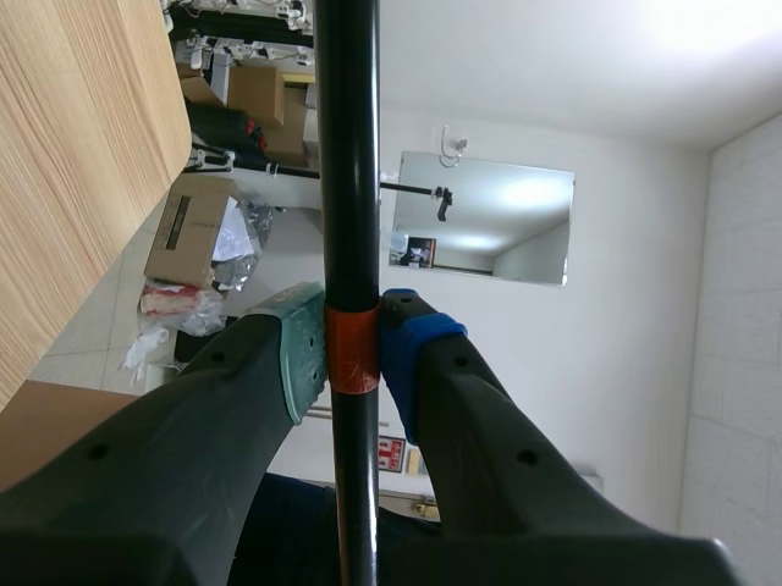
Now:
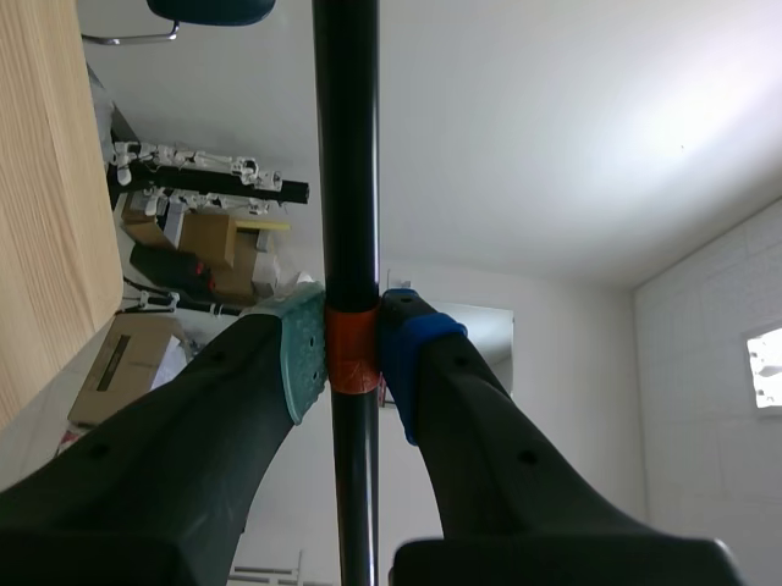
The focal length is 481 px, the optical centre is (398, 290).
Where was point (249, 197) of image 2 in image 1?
[297, 45]
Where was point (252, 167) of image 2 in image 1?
[299, 9]
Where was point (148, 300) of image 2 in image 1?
[205, 160]
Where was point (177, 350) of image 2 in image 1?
[236, 211]
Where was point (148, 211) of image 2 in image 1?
[193, 64]
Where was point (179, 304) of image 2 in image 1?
[235, 163]
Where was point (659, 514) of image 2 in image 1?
[703, 377]
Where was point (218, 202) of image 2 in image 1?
[264, 51]
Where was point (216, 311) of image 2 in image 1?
[272, 171]
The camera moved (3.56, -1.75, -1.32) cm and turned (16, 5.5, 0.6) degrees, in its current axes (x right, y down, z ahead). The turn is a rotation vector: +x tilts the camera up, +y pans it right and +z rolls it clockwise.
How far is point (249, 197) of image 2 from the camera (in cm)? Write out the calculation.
Same point in image 1: (297, 45)
Lens distortion: small
With the camera's turn undone = (297, 45) rotated by (-16, -5.5, -0.6) degrees = (258, 194)
Parallax in x = 258 - 249 = 9 px, too small to triangulate
Depth ≈ 184.2 cm
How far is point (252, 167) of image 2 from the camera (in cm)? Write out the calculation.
Same point in image 1: (299, 9)
Lens distortion: small
With the camera's turn undone = (299, 9) rotated by (-16, -5.5, -0.6) degrees = (261, 164)
Parallax in x = 261 - 252 = 9 px, too small to triangulate
Depth ≈ 170.4 cm
